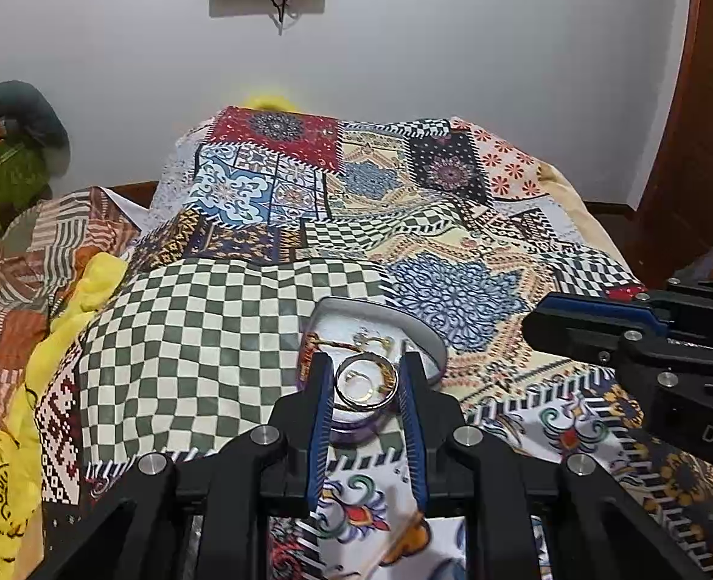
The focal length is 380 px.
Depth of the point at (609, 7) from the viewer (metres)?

1.038 m.

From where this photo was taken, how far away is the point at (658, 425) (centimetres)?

7.5 cm.

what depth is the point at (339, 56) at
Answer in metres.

1.170 m.

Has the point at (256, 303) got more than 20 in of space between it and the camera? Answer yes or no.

No.

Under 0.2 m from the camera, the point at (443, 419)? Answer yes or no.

Yes.

